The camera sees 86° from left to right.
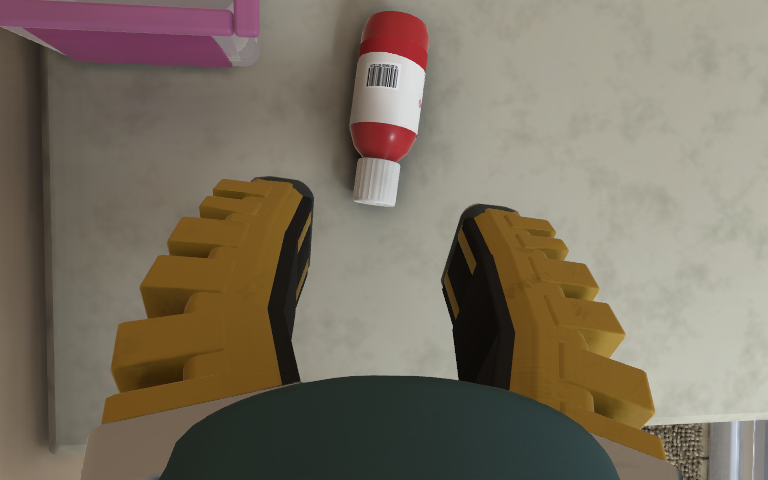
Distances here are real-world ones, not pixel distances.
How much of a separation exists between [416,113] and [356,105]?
0.027m

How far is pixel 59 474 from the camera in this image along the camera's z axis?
221 millimetres

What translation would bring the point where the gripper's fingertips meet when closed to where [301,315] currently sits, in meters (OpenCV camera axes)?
(-0.042, 0.034, 0.092)

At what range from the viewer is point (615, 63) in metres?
0.223

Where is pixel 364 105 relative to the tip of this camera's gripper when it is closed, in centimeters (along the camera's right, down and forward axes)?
(-0.8, -6.5, 6.4)

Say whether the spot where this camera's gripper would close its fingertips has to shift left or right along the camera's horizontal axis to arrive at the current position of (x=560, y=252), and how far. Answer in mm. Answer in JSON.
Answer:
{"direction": "right", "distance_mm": 46}

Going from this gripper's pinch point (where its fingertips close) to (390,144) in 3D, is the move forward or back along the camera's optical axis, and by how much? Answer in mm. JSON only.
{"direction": "forward", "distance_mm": 65}

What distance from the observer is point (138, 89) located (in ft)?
0.653

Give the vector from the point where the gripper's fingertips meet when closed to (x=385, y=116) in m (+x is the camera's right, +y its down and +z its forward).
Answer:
(0.001, -0.059, 0.061)

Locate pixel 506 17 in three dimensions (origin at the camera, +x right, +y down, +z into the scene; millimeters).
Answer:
(64, -117, 216)

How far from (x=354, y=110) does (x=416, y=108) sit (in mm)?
28

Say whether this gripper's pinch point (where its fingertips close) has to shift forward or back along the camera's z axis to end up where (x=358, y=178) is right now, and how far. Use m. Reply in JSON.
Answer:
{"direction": "forward", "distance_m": 0.072}

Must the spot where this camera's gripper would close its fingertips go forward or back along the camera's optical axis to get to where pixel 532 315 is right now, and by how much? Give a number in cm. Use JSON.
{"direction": "back", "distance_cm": 3.5}

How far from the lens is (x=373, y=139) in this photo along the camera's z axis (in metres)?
0.183

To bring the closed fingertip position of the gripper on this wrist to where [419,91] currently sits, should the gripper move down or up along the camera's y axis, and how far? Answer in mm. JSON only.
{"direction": "up", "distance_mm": 73}

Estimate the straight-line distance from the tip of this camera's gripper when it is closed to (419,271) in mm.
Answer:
100

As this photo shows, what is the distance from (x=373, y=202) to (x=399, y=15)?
8.2 centimetres

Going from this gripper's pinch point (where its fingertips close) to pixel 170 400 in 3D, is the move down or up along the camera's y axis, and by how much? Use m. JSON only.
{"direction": "down", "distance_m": 0.017}

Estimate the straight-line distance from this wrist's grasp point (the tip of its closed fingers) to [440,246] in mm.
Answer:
102

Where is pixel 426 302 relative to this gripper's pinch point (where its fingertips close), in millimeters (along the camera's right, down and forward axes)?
(23, 28, 98)
